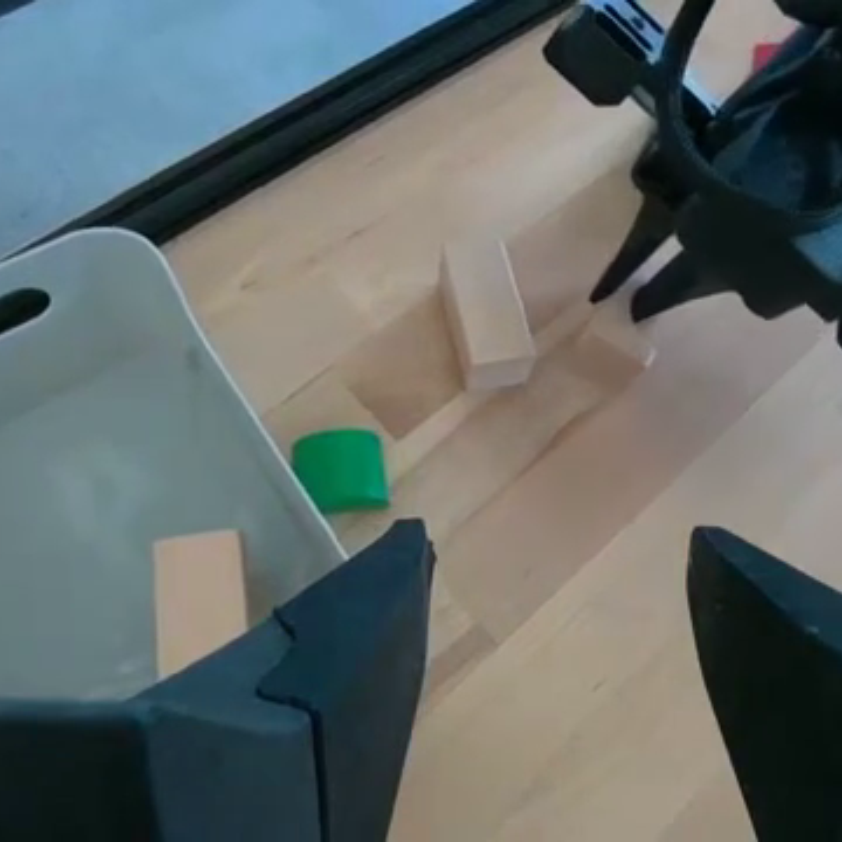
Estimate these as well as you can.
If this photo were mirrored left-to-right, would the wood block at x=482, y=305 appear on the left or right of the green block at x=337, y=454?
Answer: Left
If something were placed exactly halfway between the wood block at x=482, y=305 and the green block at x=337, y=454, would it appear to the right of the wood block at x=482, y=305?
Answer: No
